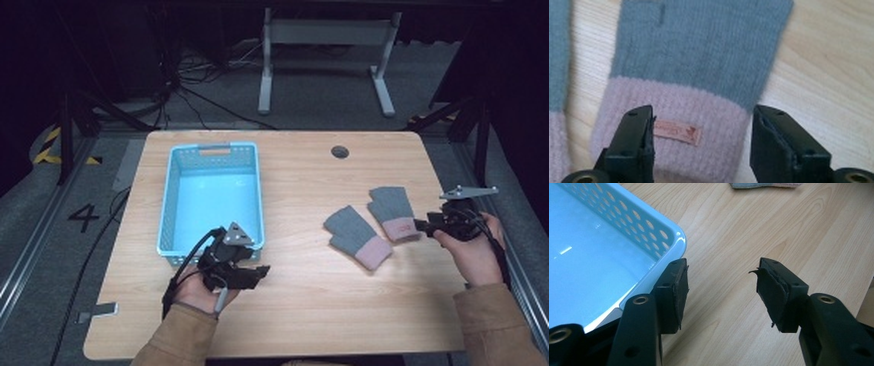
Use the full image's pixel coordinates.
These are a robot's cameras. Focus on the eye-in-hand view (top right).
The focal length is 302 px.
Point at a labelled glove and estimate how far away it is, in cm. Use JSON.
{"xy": [696, 74], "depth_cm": 18.5}
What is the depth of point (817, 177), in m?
0.070
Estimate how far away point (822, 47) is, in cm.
20.5
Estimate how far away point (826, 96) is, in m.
0.191
